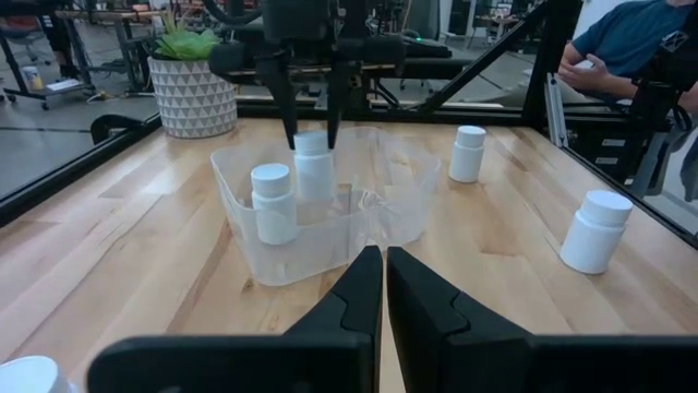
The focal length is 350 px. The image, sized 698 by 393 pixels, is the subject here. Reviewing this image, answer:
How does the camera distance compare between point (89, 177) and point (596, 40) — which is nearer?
point (89, 177)

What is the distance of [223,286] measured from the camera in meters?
0.31

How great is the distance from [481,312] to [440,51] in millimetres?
1162

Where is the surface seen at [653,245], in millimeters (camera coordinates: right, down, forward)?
(317, 47, 367)

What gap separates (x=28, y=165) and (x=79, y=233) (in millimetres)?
2603

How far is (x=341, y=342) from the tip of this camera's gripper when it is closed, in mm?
76

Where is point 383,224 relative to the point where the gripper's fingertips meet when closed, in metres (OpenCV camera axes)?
(0.020, 0.004, 0.228)

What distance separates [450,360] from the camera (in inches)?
2.18

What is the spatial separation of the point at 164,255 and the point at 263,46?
0.721 ft

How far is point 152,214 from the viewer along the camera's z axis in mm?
397

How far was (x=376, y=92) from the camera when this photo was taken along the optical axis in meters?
0.77

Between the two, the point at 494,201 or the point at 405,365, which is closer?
the point at 405,365

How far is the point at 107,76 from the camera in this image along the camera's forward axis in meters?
3.68

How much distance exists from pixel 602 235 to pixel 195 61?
61.0cm

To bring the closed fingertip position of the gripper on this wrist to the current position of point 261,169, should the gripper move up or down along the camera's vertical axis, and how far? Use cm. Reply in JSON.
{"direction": "up", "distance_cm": 4.8}

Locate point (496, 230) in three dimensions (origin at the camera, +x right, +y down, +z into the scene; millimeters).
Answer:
(155, 33, 378)

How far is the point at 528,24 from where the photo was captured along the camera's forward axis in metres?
0.68

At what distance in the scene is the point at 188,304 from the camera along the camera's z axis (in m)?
0.29

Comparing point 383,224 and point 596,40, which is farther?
point 596,40

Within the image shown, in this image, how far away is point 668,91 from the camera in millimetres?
712

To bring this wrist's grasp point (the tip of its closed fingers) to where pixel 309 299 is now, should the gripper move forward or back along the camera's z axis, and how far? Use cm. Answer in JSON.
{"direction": "forward", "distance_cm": 18.4}

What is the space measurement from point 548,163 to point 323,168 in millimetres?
394

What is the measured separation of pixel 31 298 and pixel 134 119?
42.3 cm

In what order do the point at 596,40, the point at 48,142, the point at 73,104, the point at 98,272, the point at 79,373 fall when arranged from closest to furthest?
the point at 79,373
the point at 98,272
the point at 596,40
the point at 48,142
the point at 73,104

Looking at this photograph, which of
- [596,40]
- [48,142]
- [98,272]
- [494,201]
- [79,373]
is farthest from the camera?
[48,142]

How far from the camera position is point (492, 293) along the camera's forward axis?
0.982 feet

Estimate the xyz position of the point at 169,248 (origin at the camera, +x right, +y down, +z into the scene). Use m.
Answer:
(-0.179, 0.047, 0.345)
